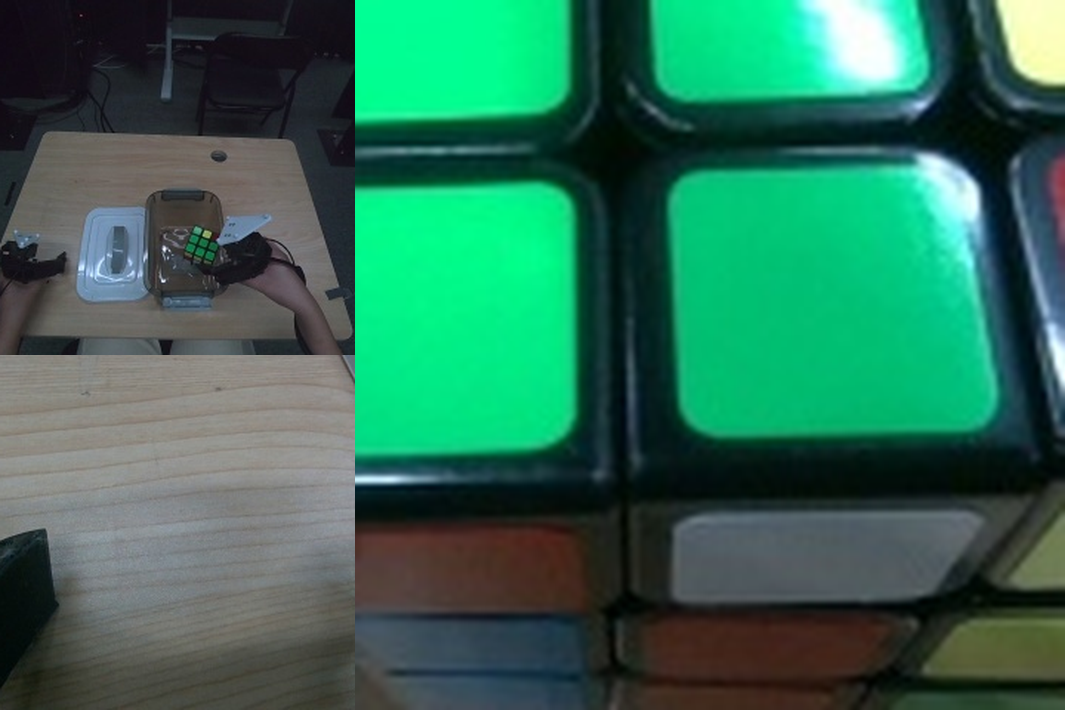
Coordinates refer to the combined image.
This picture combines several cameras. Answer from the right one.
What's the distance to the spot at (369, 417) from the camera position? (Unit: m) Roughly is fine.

about 0.05 m

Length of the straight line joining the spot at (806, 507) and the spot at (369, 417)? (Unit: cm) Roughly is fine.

about 2 cm

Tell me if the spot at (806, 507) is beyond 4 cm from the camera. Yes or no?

yes

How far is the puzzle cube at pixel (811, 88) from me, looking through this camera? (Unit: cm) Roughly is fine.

about 6 cm

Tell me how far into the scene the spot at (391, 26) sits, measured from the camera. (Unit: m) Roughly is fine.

about 0.06 m

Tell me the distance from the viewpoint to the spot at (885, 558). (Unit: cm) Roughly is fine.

about 6 cm

